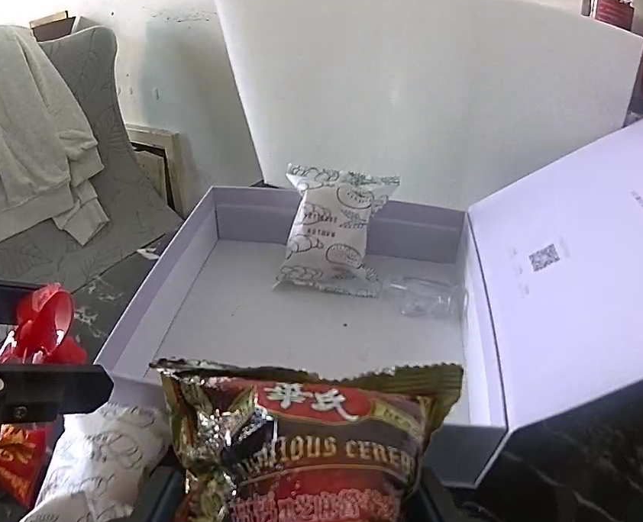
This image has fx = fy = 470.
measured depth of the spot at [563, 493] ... 0.232 m
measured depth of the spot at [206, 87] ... 0.852 m
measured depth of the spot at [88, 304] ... 0.361 m
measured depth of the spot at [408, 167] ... 0.428 m
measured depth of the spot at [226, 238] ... 0.431 m
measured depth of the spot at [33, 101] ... 0.746 m
